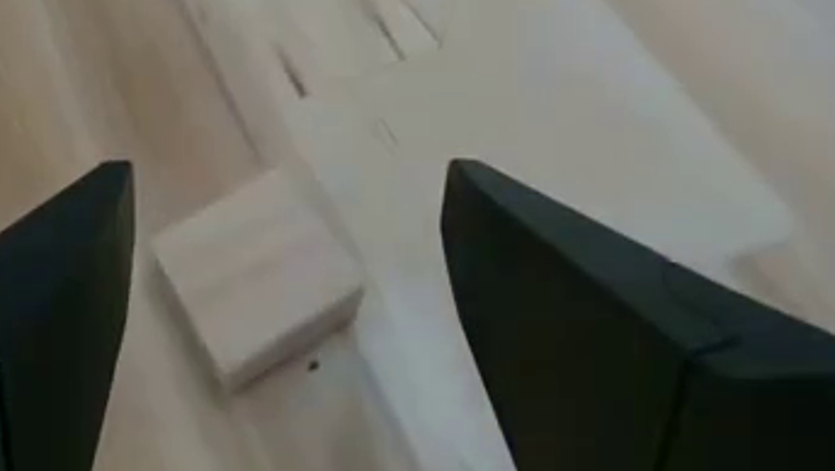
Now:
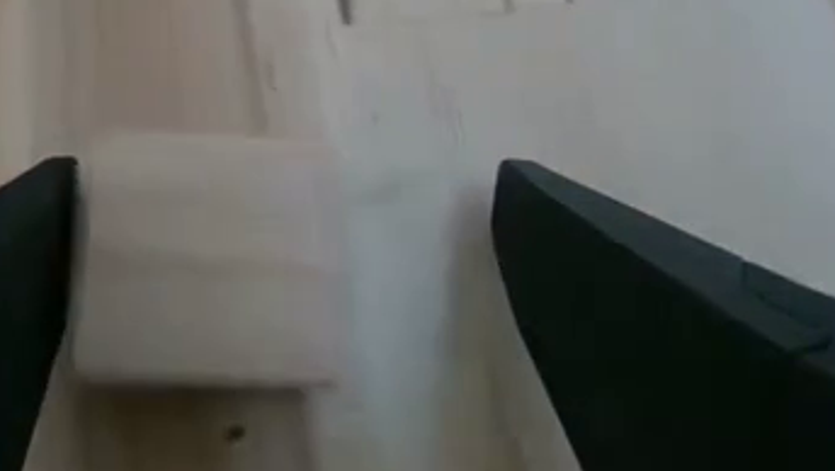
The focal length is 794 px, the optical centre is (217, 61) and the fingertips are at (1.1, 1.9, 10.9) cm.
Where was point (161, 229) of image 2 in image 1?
[218, 263]
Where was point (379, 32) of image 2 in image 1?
[326, 97]
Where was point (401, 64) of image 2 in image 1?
[347, 113]
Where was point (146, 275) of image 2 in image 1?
[224, 295]
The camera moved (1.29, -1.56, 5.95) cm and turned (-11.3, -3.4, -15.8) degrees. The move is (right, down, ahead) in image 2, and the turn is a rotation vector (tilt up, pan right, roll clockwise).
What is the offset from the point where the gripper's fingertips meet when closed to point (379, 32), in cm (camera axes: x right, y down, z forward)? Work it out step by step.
In image 1: (326, 97)
Lens distortion: small
Without the rotation = (326, 97) rotated by (11.3, 3.4, 15.8) degrees = (382, -23)
Parallax in y = -23 - 32 = -55 px
Pixels from centre = -23 - 61 = -84 px
Depth = (focal length × move down - pixels from centre × move ahead) / parallax = (794 × (-1.56) - (-84) × 5.95) / (-55) = (-1238.64 - (-499.8)) / (-55) = -738.84 / (-55) = 13.4 cm
Right of the camera = (x - centre x) × depth / focal length = (379 - 217) × 13.4 / 794 = 2.7 cm
Down from the camera = (y - centre y) × depth / focal length = (32 - 61) × 13.4 / 794 = -0.5 cm
From the fingertips = (right, down, depth) - fingertips = (2.7, -0.5, 13.4) - (1.1, 1.9, 10.9) = (1.6, -2.4, 2.5) cm
If I closed now, would that point be between the fingertips? no
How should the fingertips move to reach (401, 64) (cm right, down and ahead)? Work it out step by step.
In image 1: (347, 113)
Lens distortion: small
Without the rotation = (347, 113) rotated by (11.3, 3.4, 15.8) degrees = (398, -2)
Parallax in y = -2 - 64 = -66 px
Pixels from centre = -2 - 61 = -63 px
Depth = (focal length × move down - pixels from centre × move ahead) / parallax = (794 × (-1.56) - (-63) × 5.95) / (-66) = (-1238.64 - (-374.85)) / (-66) = -863.79 / (-66) = 13.1 cm
Right of the camera = (x - centre x) × depth / focal length = (401 - 217) × 13.1 / 794 = 3.0 cm
Down from the camera = (y - centre y) × depth / focal length = (64 - 61) × 13.1 / 794 = 0.0 cm
From the fingertips = (right, down, depth) - fingertips = (3.0, 0.0, 13.1) - (1.1, 1.9, 10.9) = (1.9, -1.9, 2.2) cm
If I closed now, would that point be between the fingertips? no
